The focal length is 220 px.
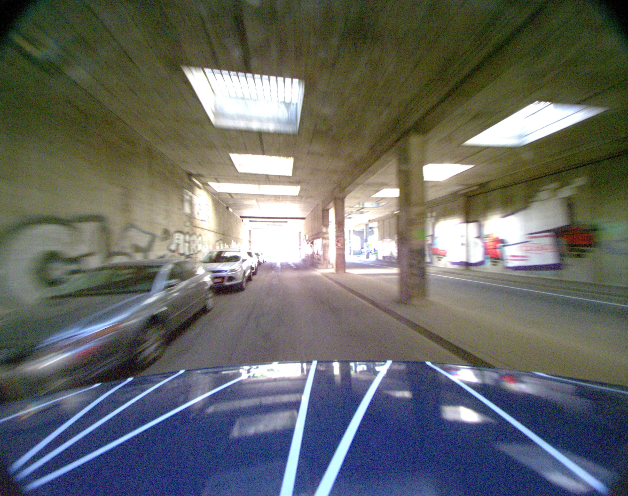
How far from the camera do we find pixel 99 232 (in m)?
5.08

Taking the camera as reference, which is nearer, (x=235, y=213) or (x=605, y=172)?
(x=605, y=172)

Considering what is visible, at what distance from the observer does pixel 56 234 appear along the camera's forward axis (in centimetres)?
412

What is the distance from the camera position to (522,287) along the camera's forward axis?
926 centimetres

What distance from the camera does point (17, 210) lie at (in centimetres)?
351

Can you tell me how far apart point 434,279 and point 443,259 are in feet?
17.1

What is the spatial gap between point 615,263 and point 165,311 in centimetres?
1343

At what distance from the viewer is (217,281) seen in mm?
7587

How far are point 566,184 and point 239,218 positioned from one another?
23578mm

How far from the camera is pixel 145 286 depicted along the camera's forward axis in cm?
511

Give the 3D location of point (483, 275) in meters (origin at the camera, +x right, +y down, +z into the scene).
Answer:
(9.12, 1.34, 11.97)

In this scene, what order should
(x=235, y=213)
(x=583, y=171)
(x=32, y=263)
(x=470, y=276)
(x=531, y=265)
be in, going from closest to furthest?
1. (x=32, y=263)
2. (x=583, y=171)
3. (x=531, y=265)
4. (x=470, y=276)
5. (x=235, y=213)

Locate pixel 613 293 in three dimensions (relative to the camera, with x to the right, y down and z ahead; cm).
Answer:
(975, 140, 722)

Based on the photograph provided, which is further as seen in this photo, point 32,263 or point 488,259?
point 488,259

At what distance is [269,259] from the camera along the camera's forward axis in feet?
111

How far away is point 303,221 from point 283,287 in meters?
18.6

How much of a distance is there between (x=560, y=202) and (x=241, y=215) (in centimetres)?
2288

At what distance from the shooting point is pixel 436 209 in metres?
16.2

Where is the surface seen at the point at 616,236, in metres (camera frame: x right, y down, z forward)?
(10.37, -0.49, 7.60)

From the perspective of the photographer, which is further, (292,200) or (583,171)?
(292,200)

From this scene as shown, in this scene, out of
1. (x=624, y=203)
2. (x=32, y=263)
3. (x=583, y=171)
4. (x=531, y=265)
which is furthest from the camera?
(x=531, y=265)

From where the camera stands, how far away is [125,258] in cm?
594

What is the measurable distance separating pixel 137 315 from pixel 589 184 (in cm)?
1407
